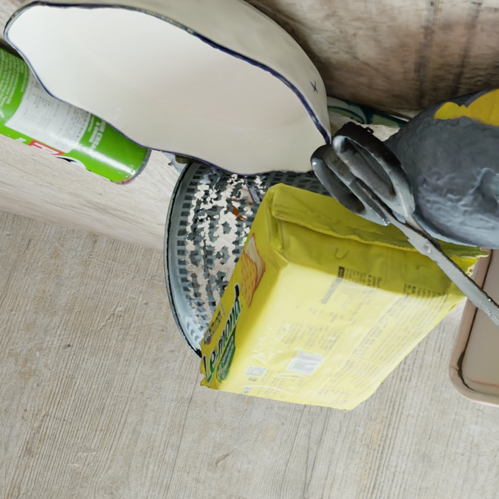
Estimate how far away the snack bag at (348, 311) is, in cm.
50.5
